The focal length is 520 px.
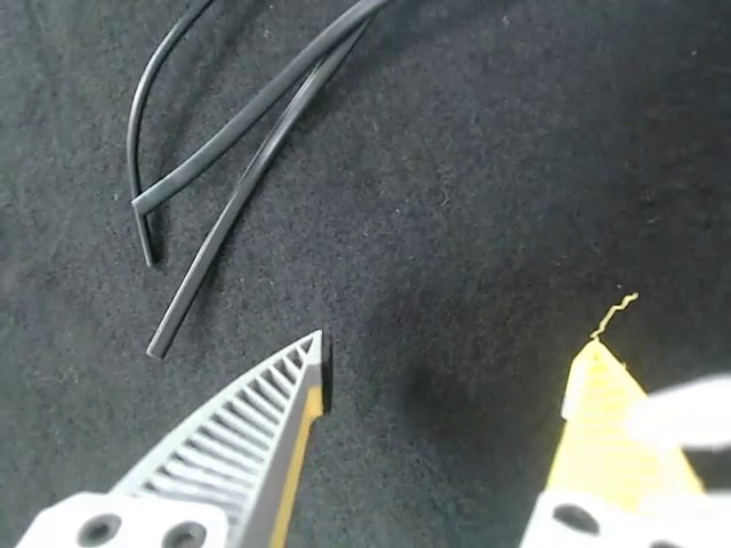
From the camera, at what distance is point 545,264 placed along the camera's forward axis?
0.135m

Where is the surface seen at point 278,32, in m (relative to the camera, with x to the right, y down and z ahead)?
(-0.024, -0.075, 0.166)

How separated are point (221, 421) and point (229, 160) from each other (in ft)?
0.307

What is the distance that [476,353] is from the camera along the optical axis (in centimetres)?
13.7

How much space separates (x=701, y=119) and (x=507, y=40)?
0.053 metres

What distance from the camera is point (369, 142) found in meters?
0.153

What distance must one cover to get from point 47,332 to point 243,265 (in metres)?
0.076

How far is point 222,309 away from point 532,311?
9.0cm

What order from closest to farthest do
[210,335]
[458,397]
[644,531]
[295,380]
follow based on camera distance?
[644,531] < [295,380] < [458,397] < [210,335]

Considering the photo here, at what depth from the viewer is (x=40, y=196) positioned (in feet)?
0.608

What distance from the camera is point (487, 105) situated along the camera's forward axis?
144mm

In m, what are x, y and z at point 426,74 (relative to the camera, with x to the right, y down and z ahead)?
(0.021, -0.056, 0.150)

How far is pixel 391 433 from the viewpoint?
0.460 feet

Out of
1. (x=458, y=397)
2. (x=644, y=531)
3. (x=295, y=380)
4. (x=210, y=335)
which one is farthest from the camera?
(x=210, y=335)

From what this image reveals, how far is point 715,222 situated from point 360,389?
0.322 feet

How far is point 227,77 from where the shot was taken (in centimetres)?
16.9

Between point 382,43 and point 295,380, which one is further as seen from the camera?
point 382,43

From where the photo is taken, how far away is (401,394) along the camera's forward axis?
0.141 metres

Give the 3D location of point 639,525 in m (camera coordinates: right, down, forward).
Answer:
(0.038, 0.034, 0.069)

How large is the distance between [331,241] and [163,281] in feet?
0.189

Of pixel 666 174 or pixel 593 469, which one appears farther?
pixel 666 174

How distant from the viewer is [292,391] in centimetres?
10.5

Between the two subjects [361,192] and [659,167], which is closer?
[659,167]
